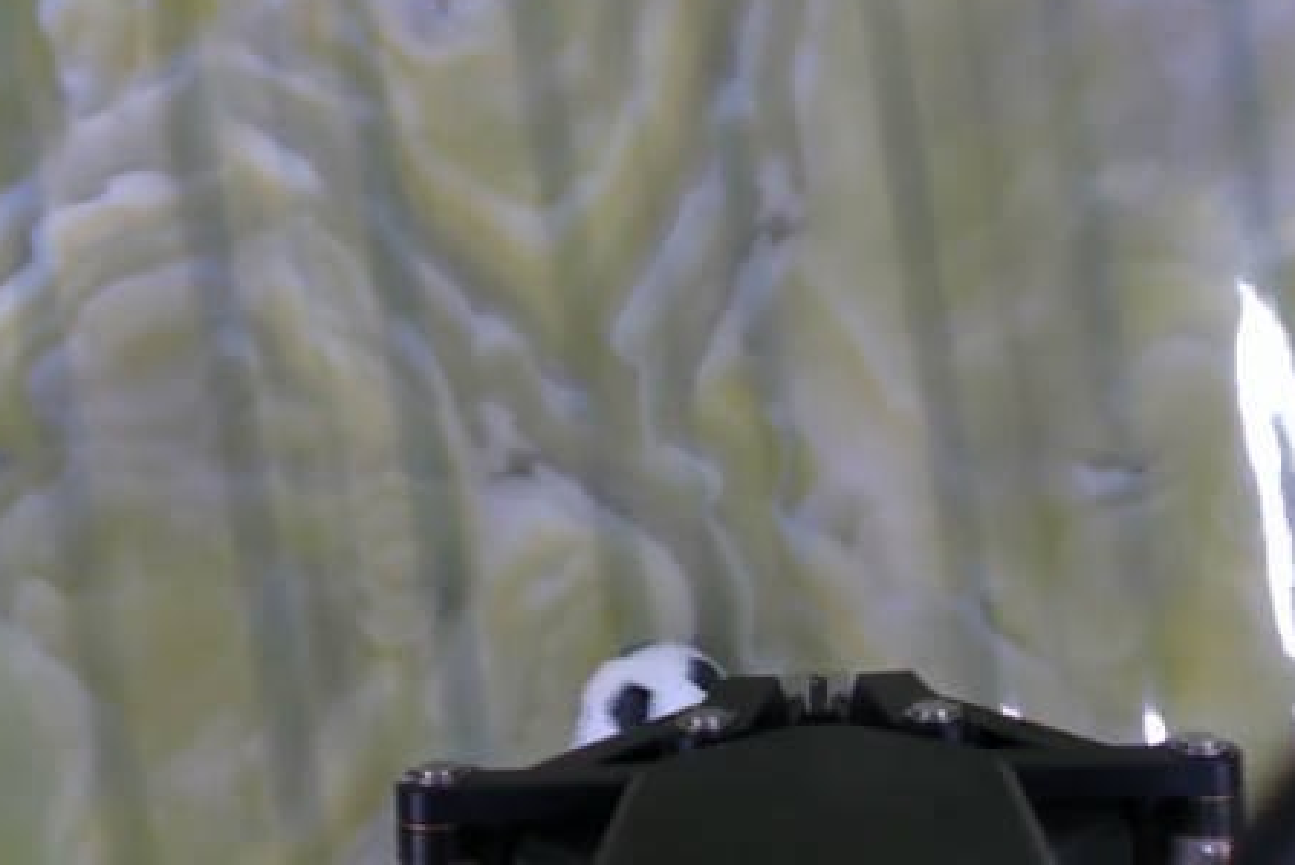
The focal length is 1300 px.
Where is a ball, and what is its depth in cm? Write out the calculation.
Location: (646, 684)
Opposite edges: (579, 708), (712, 660)
Size in the image = √((712 - 579)² + (708 - 660)²) = 141 px
Physical size ≈ 3.0 cm
Depth = focal length · physical size / size in the image = 1300 · 3.0 / 141 = 27.7 cm
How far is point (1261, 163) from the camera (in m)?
0.305
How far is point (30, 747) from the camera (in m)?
0.297
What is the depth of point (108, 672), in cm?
29.8
